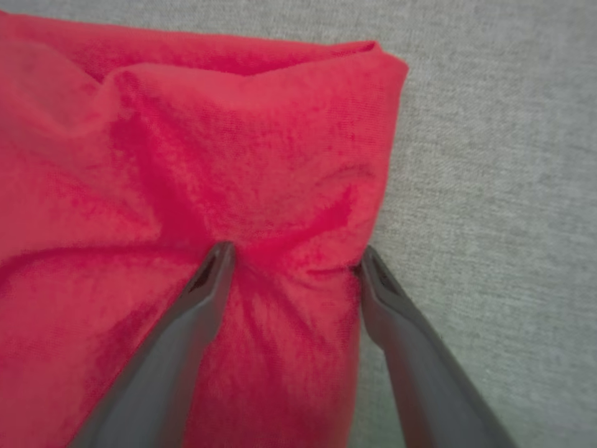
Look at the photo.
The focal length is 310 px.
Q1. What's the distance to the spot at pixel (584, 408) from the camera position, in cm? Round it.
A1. 9 cm.

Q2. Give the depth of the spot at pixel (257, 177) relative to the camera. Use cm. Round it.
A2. It's 9 cm away.

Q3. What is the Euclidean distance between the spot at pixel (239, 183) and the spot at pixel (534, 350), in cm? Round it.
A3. Best guess: 10 cm.

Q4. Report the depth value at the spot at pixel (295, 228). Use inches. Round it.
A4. The spot at pixel (295, 228) sits about 4 in away.

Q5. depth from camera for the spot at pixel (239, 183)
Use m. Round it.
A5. Roughly 0.09 m.

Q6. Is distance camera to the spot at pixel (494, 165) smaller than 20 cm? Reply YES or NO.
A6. YES.

